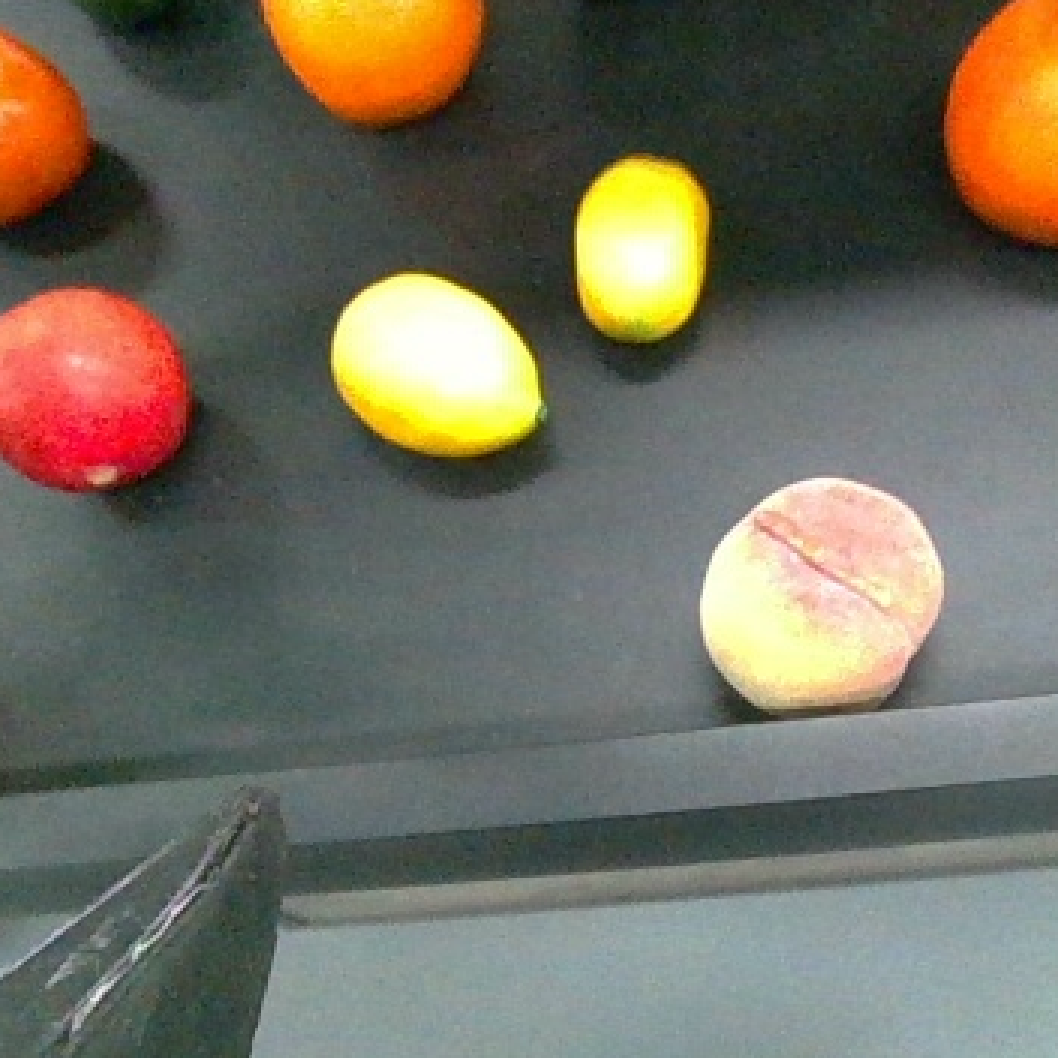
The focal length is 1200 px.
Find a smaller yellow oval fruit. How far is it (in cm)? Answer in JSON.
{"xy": [641, 247], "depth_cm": 47.4}
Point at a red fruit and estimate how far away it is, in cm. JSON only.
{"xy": [82, 386], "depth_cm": 46.1}
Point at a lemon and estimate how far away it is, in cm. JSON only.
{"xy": [440, 365], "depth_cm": 45.5}
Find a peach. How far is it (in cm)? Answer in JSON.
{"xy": [822, 599], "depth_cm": 38.9}
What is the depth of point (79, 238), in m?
0.575
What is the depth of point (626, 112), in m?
0.552
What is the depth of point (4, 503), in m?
0.524
